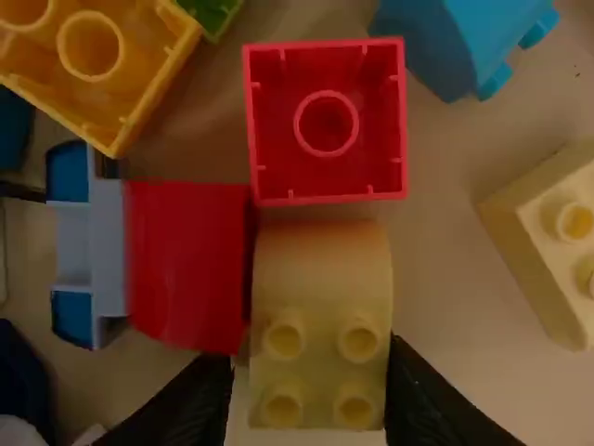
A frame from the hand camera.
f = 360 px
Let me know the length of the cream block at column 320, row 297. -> Best guess, 0.047 metres.
